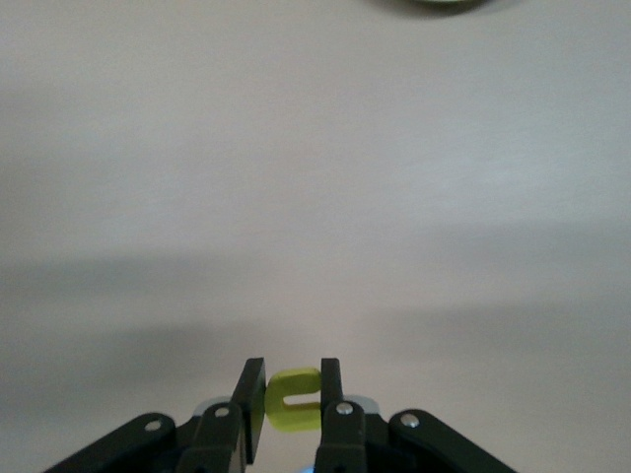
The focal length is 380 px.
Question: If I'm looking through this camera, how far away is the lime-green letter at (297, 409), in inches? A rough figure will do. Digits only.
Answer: 6

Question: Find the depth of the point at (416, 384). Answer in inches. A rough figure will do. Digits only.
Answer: 12

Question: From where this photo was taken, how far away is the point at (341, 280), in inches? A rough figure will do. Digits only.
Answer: 12

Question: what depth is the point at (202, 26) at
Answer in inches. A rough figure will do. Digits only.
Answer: 12

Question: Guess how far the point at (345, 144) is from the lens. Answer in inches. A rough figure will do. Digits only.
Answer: 12

